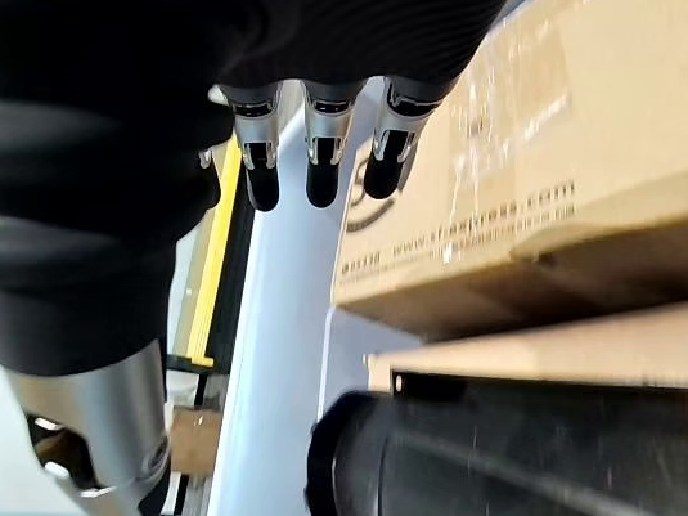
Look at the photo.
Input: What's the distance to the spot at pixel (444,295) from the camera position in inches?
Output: Around 11.2 inches
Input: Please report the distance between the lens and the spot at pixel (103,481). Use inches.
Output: Around 2.8 inches
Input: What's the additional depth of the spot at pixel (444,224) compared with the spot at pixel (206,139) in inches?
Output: Around 8.3 inches
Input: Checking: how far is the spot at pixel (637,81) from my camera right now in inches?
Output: Around 7.7 inches
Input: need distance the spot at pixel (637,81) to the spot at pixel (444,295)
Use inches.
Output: Around 5.9 inches
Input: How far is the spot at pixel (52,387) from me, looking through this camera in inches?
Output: Around 2.3 inches
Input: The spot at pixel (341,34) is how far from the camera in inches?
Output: Around 3.0 inches
